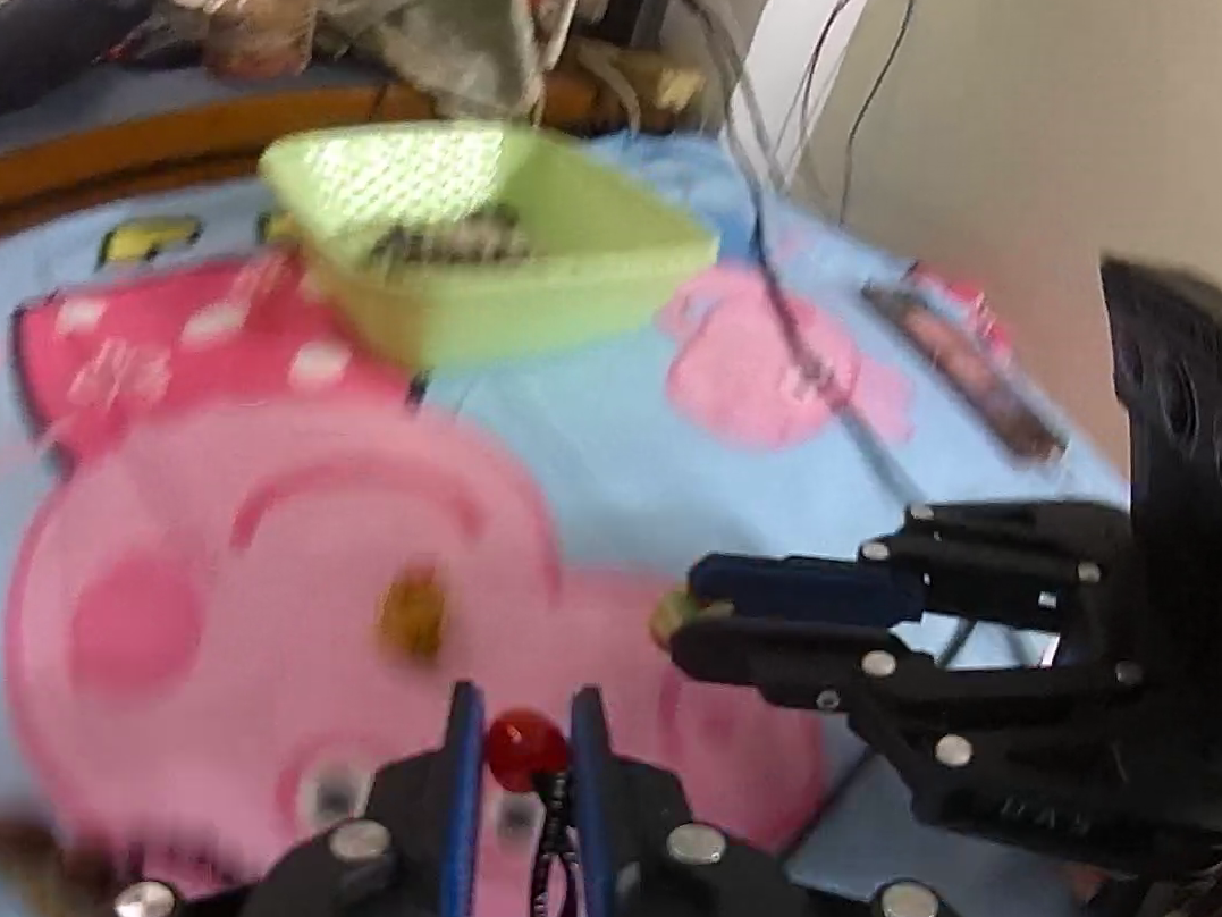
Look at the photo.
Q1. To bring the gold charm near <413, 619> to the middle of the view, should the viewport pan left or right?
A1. left

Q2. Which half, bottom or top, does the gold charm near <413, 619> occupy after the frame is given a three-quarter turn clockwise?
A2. bottom

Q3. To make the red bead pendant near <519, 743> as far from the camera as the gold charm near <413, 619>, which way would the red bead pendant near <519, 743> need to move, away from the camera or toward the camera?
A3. away from the camera

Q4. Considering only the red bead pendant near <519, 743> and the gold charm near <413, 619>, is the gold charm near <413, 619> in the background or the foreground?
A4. the background

